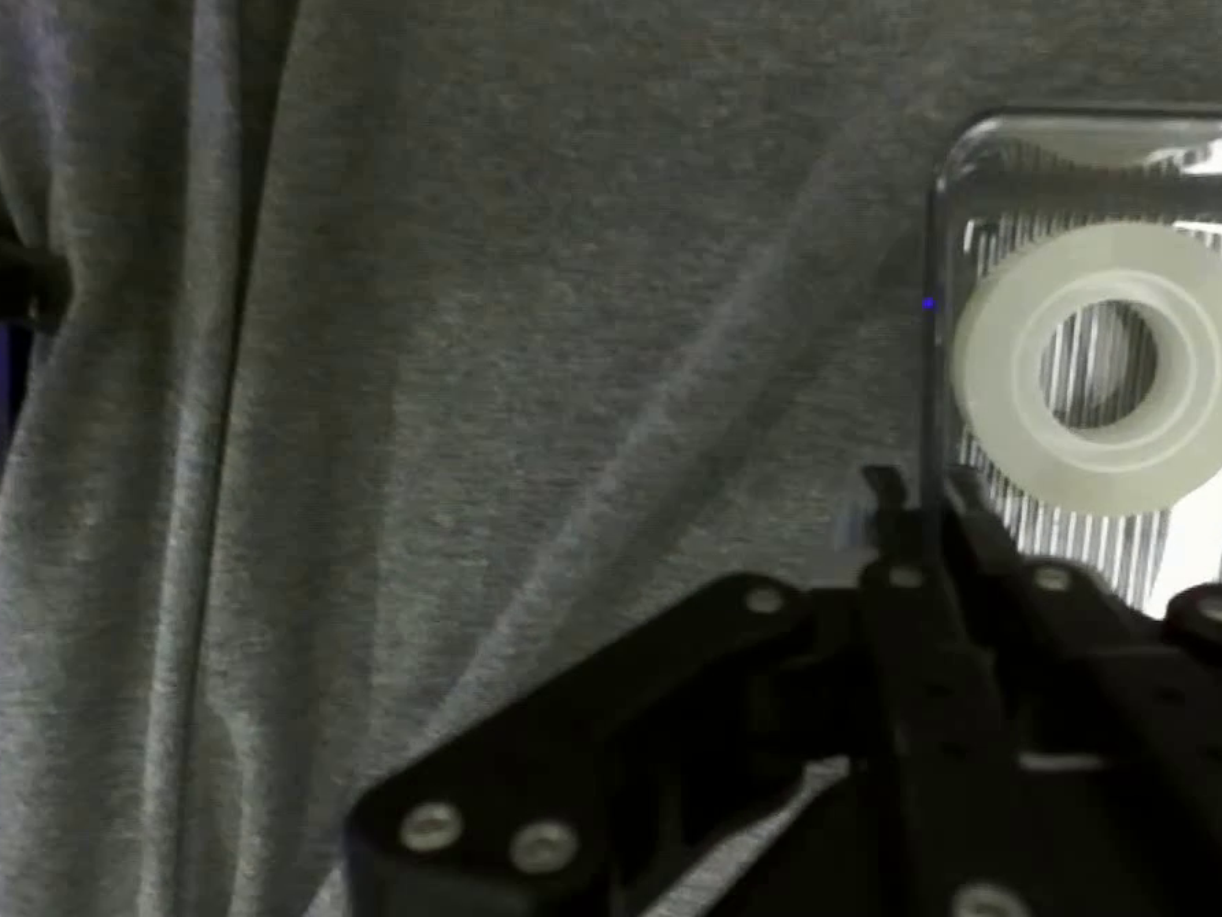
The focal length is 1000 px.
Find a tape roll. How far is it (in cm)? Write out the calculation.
Pixel: (1114, 469)
Edges: (1032, 245), (1193, 488)
Size in pixels = sqrt((1193 - 1032)^2 + (488 - 245)^2) = 291 px
Actual size ≈ 5.8 cm
Distance = focal length * actual size / size in pixels = 1000 * 5.8 / 291 = 19.9 cm
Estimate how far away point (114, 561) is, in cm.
22.4
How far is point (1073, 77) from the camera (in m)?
0.203
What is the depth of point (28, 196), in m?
0.219
